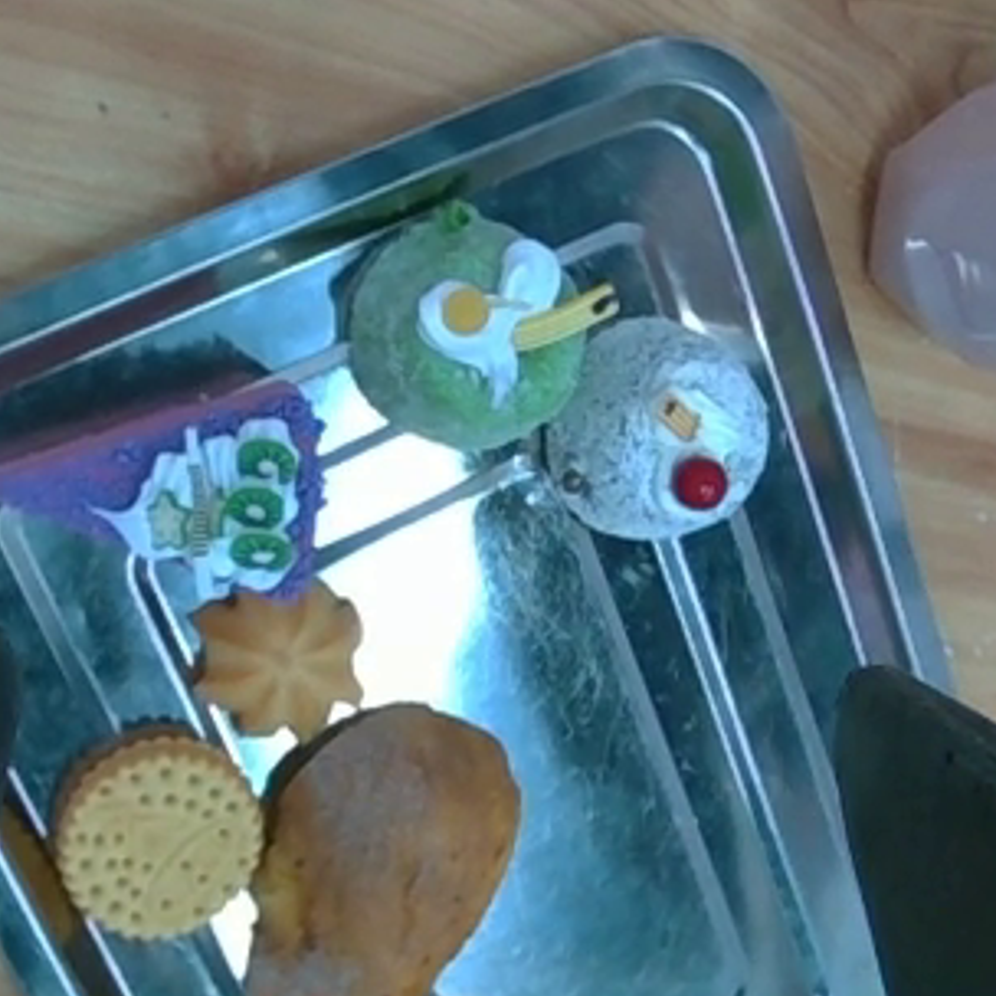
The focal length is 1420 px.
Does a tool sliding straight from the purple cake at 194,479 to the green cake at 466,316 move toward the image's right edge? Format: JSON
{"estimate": "yes"}

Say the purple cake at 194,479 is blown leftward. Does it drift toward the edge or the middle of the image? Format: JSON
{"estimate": "the edge"}

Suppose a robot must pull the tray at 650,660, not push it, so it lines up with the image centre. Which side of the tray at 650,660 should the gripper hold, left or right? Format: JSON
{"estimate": "left"}

